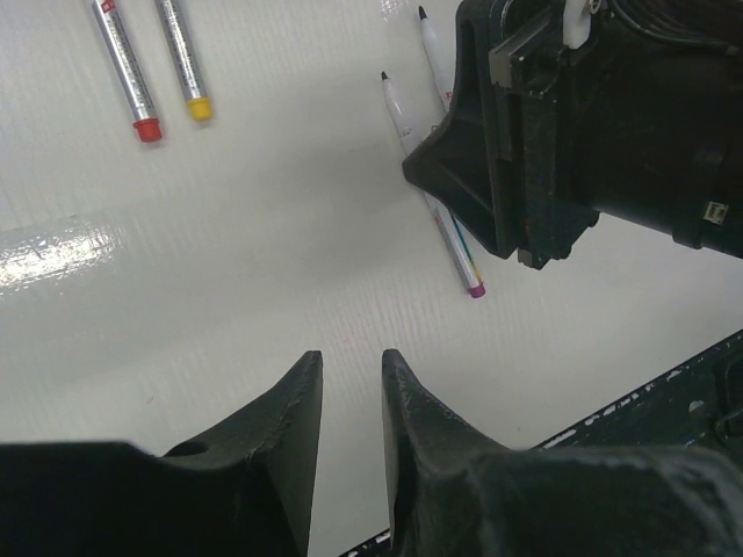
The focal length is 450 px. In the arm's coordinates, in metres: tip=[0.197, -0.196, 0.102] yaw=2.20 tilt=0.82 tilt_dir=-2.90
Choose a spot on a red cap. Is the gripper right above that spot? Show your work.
Red cap: at (148, 130)
Going straight down, the gripper lands at: (293, 318)
Offset right in the image ≈ -0.063 m
Offset up in the image ≈ 0.085 m
Image right, in the arm's axes = (cos(yaw), sin(yaw)) = (cos(2.20), sin(2.20)) = (-0.589, 0.808)
Image up, in the arm's axes = (-sin(yaw), cos(yaw)) = (-0.808, -0.589)
Move = offset right × image right + offset up × image up = -0.063 × (-0.589, 0.808) + 0.085 × (-0.808, -0.589) = (-0.032, -0.101) m
Target = tip + move = (0.197, -0.196) + (-0.032, -0.101) = (0.165, -0.297) m
Length of the move = √((-0.032)² + (-0.101)²) = 0.106 m
Lined up (within 0.02 m)? 0.106 ≥ 0.02, so no
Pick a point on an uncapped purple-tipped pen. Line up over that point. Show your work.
Uncapped purple-tipped pen: at (459, 250)
Going straight down, the gripper lands at: (293, 318)
Offset right in the image ≈ 0.091 m
Offset up in the image ≈ 0.034 m
Image right, in the arm's axes = (cos(yaw), sin(yaw)) = (cos(2.20), sin(2.20)) = (-0.589, 0.808)
Image up, in the arm's axes = (-sin(yaw), cos(yaw)) = (-0.808, -0.589)
Move = offset right × image right + offset up × image up = 0.091 × (-0.589, 0.808) + 0.034 × (-0.808, -0.589) = (-0.081, 0.054) m
Target = tip + move = (0.197, -0.196) + (-0.081, 0.054) = (0.116, -0.142) m
Length of the move = √((-0.081)² + 0.054²) = 0.097 m
Already lined up (within 0.02 m)? 0.097 ≥ 0.02, so no
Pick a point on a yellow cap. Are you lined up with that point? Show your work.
Yellow cap: at (201, 109)
Going straight down, the gripper lands at: (293, 318)
Offset right in the image ≈ -0.042 m
Offset up in the image ≈ 0.096 m
Image right, in the arm's axes = (cos(yaw), sin(yaw)) = (cos(2.20), sin(2.20)) = (-0.589, 0.808)
Image up, in the arm's axes = (-sin(yaw), cos(yaw)) = (-0.808, -0.589)
Move = offset right × image right + offset up × image up = -0.042 × (-0.589, 0.808) + 0.096 × (-0.808, -0.589) = (-0.053, -0.090) m
Target = tip + move = (0.197, -0.196) + (-0.053, -0.090) = (0.144, -0.286) m
Length of the move = √((-0.053)² + (-0.090)²) = 0.104 m
Lined up (within 0.02 m)? 0.104 ≥ 0.02, so no
